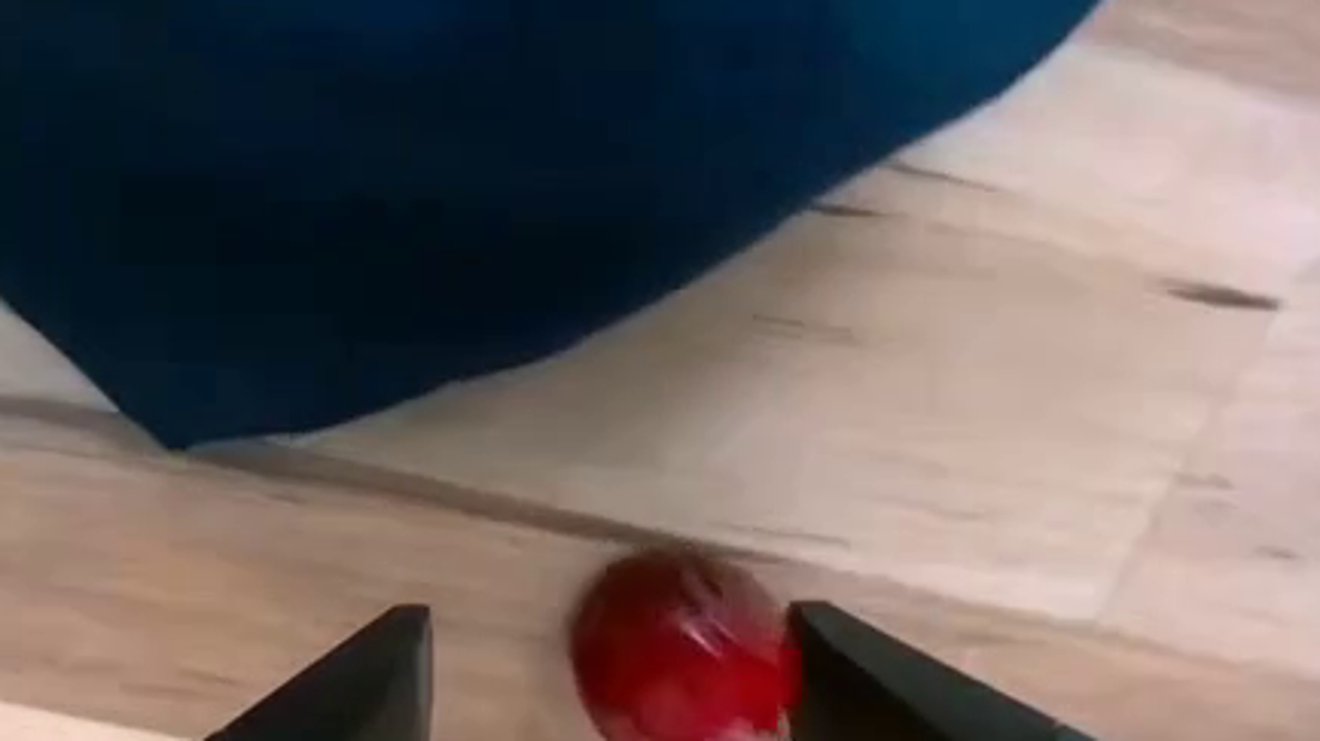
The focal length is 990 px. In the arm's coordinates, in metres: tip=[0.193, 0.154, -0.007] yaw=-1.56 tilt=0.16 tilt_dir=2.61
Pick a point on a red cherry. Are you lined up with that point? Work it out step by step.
Red cherry: pixel (681, 651)
Where the gripper would land: (624, 639)
Offset right in the image ~ 0.006 m
Offset up in the image ~ 0.004 m
Image right, in the arm's axes = (cos(yaw), sin(yaw)) = (cos(-1.56), sin(-1.56)) = (0.011, -1.000)
Image up, in the arm's axes = (-sin(yaw), cos(yaw)) = (1.000, 0.011)
Move = offset right * image right + offset up * image up = 0.006 * (0.011, -1.000) + 0.004 * (1.000, 0.011) = (0.004, -0.006) m
Goal = tip + move = (0.193, 0.154) + (0.004, -0.006) = (0.197, 0.148) m
Length of the move = sqrt(0.004**2 + (-0.006)**2) = 0.007 m
Lined up (within 0.02 m)? 0.007 < 0.02, so yes
